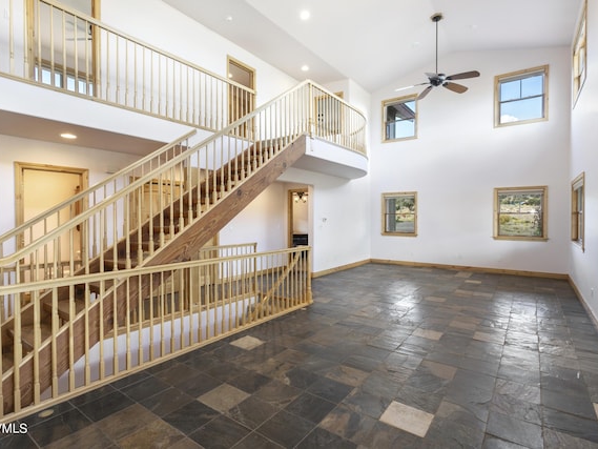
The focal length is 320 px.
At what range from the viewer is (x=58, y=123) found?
3702mm

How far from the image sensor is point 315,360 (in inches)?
130

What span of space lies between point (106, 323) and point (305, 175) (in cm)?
539

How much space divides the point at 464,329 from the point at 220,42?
688 centimetres

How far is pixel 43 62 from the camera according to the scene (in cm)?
493

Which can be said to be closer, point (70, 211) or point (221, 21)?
point (70, 211)

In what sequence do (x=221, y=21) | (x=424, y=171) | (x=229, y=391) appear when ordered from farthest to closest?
(x=424, y=171)
(x=221, y=21)
(x=229, y=391)

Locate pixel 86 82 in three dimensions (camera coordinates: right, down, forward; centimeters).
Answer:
(-259, -173, 386)

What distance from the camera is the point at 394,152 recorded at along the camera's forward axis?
32.5 ft

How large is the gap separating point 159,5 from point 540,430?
7.46 metres

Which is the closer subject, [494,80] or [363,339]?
[363,339]

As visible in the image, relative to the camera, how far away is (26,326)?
3.21 metres

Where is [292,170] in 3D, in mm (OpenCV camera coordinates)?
(-148, -1193, 7199)

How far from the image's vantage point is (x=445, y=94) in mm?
9077

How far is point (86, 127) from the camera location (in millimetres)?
3870

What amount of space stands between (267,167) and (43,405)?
3.64 metres

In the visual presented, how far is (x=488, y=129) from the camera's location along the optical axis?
8.54 m

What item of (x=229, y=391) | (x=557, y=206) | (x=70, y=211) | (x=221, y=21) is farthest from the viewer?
(x=557, y=206)

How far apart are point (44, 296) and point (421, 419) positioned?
3780 millimetres

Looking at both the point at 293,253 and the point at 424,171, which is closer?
the point at 293,253

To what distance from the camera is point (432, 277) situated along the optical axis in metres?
7.89

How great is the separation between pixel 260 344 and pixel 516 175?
7817 millimetres

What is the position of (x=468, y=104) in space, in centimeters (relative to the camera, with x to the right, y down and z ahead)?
(450, -320, 879)
